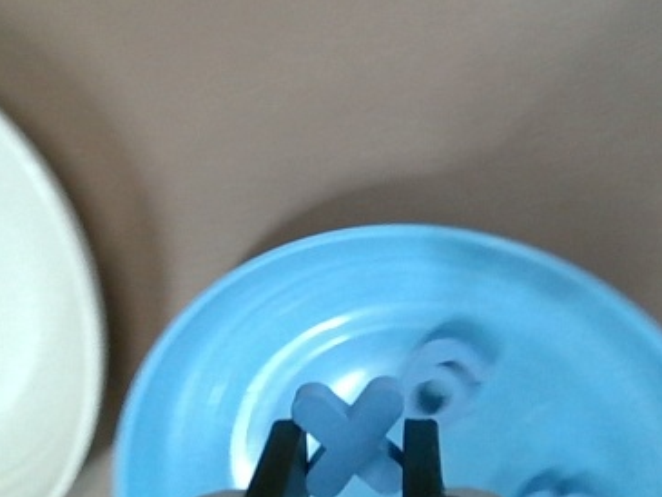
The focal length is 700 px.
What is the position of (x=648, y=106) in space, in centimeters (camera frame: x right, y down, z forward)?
(9.3, -4.2, 19.5)

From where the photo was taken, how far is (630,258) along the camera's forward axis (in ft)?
0.679

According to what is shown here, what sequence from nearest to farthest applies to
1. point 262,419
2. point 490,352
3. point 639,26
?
1. point 639,26
2. point 490,352
3. point 262,419

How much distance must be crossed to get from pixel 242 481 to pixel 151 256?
8.6 centimetres

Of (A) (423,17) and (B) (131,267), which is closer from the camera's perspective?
(A) (423,17)

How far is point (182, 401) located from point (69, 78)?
11.5cm

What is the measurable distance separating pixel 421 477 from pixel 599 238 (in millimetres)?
110

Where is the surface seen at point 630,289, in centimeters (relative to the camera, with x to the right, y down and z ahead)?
(9.2, 1.3, 20.9)

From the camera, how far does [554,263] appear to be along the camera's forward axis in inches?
7.32

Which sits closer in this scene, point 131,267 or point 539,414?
point 539,414

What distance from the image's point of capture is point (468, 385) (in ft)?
0.719

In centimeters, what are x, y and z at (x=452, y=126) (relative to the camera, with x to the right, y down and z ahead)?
(3.7, -3.8, 21.2)

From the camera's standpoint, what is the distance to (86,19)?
23.6 cm

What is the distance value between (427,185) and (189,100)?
3.27 inches

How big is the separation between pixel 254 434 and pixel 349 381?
0.132 feet

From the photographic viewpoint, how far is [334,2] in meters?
0.213

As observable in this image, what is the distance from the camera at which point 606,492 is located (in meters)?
0.222

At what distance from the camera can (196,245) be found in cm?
24.5

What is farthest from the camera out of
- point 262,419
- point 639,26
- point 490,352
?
point 262,419

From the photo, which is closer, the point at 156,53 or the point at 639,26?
the point at 639,26

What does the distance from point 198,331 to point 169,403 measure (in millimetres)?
31

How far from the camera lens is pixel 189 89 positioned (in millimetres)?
232

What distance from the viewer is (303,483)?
155 mm
